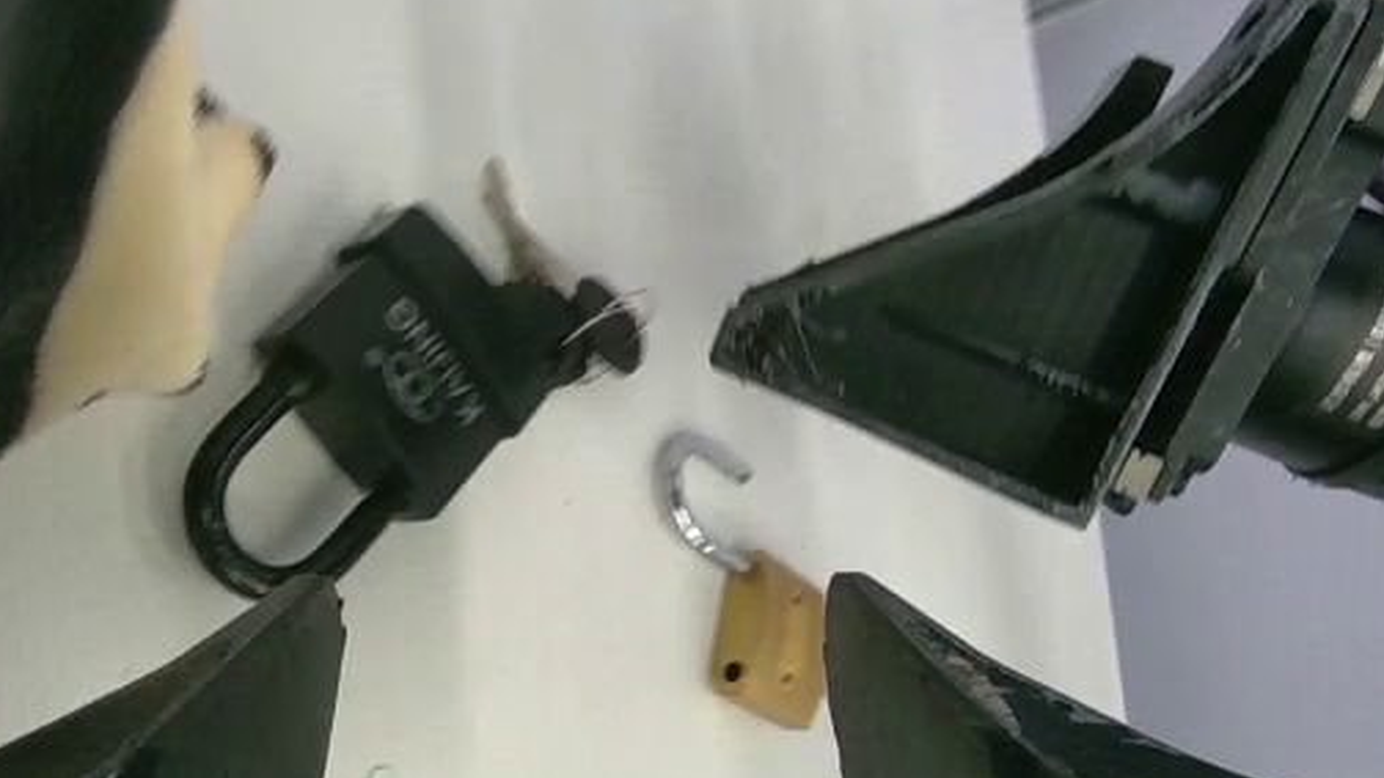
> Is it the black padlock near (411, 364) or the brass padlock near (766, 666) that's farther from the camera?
brass padlock
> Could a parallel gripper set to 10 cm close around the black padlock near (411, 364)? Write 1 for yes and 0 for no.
1
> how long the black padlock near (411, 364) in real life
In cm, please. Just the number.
8.7
